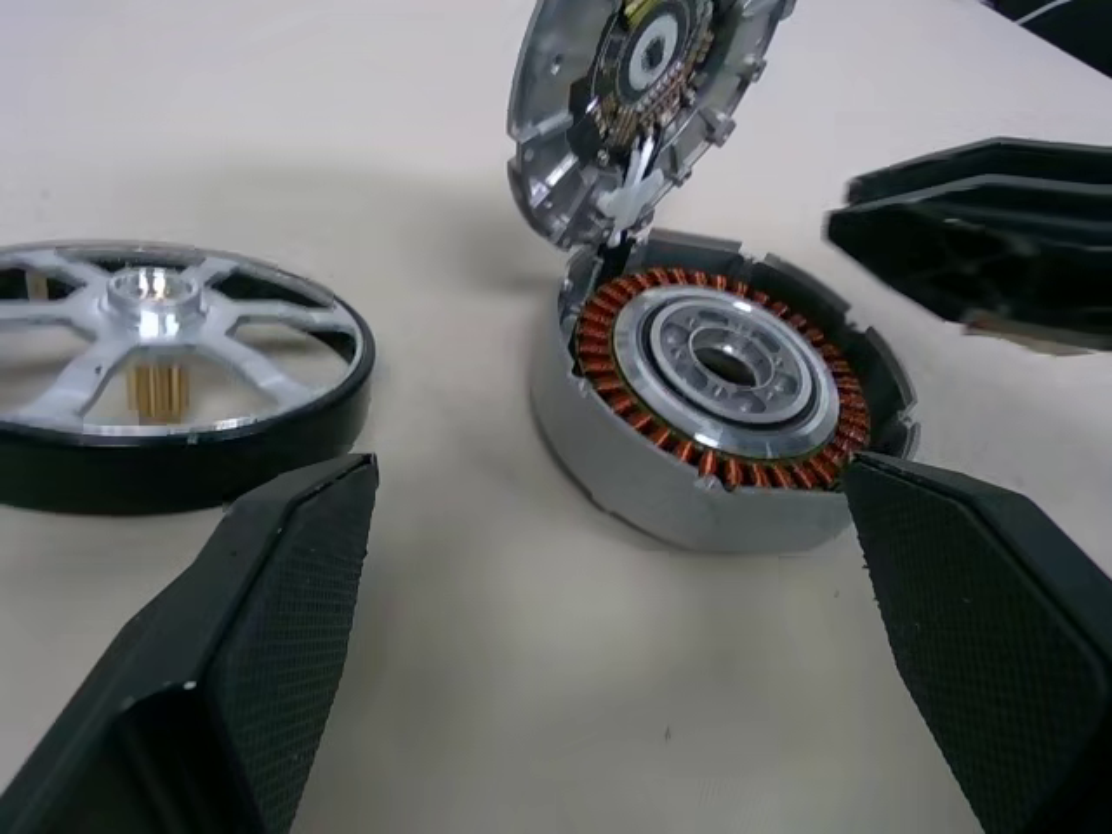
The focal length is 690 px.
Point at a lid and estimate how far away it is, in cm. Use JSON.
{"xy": [991, 230], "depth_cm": 12.8}
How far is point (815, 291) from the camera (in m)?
0.193
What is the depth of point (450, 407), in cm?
16.8
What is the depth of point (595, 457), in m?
0.150
